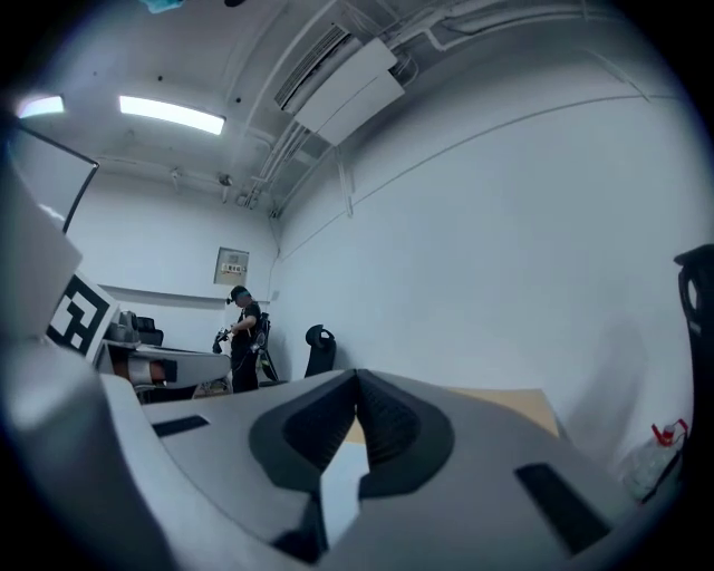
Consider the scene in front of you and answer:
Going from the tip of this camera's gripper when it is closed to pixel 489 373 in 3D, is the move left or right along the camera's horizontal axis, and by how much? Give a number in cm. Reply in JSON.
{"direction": "right", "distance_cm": 62.5}

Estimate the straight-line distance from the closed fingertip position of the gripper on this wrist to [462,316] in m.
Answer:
0.85

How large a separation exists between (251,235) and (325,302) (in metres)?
1.91

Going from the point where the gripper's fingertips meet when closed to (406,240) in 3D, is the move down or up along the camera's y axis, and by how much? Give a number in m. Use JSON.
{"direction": "up", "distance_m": 0.339}

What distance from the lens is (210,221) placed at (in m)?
1.96

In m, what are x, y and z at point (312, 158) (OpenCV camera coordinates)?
(-0.613, -1.674, 1.899)

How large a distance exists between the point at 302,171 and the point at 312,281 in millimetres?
1688

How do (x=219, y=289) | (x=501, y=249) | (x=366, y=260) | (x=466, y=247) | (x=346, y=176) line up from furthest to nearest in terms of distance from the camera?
(x=219, y=289), (x=346, y=176), (x=366, y=260), (x=466, y=247), (x=501, y=249)

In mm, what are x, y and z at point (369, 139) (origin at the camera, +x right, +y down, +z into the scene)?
(112, -1505, 1434)

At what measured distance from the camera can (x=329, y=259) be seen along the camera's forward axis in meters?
1.59

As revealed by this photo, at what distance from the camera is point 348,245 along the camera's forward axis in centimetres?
142.2

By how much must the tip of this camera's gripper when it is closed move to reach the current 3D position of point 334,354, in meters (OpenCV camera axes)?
(-0.151, 0.389, 0.914)

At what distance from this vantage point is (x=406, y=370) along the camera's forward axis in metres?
0.93

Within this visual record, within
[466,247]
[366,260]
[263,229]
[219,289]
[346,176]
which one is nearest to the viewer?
[466,247]

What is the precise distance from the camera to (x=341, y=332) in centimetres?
135.6

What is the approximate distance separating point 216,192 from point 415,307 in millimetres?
3220

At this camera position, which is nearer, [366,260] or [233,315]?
[366,260]

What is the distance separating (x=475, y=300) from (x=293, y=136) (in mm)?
2313

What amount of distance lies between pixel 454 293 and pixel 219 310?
2.72m

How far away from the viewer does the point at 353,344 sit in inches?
49.46

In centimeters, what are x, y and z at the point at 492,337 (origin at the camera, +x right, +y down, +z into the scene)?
(62.5, 24.7, 65.0)

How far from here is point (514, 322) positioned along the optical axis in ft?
1.93

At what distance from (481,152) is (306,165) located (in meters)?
2.16

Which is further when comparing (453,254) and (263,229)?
(263,229)

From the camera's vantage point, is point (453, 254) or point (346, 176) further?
point (346, 176)

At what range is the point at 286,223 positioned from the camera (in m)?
2.52

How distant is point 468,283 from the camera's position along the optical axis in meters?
0.77
